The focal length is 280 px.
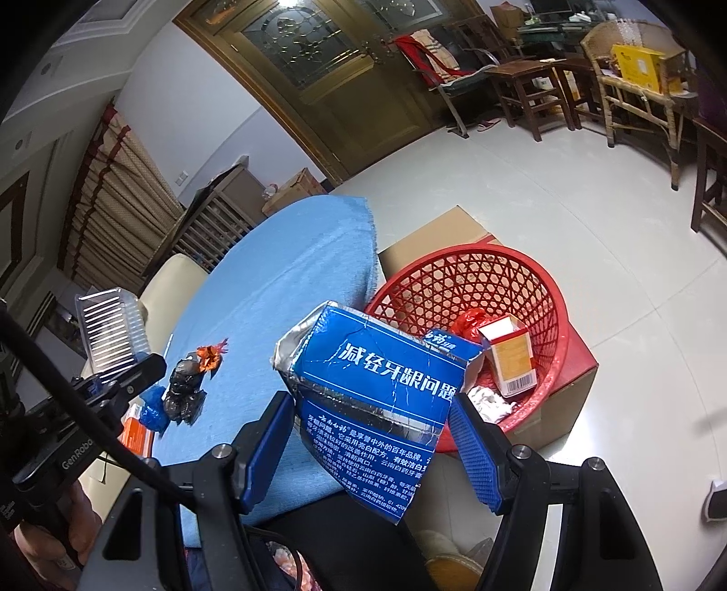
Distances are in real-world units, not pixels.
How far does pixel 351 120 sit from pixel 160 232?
2.50 meters

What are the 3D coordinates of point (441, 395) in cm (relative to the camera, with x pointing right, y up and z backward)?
(3.1, -3.1, -11.0)

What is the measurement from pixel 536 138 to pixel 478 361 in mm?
1766

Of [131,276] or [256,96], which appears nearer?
[256,96]

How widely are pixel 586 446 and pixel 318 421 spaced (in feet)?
2.44

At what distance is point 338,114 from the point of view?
6.714 ft

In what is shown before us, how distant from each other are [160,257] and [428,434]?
287.2 cm

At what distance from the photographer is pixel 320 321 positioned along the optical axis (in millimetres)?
115

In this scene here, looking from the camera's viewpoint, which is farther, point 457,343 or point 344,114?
point 344,114

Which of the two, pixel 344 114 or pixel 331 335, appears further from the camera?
pixel 344 114

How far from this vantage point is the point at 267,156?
2244mm

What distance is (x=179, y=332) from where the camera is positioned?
2.500ft

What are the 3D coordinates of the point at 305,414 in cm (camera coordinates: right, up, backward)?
(-2.7, -4.0, -11.3)

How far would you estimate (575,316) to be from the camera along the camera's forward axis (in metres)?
0.70

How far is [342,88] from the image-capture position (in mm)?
1851

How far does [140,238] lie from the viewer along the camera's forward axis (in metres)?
2.53

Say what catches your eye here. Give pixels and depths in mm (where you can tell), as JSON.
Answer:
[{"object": "cardboard box", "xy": [455, 232], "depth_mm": 540}, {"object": "red mesh basket", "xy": [523, 273]}, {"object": "torn blue toothpaste box", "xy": [386, 378], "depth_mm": 110}]

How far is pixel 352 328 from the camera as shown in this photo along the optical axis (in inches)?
4.55
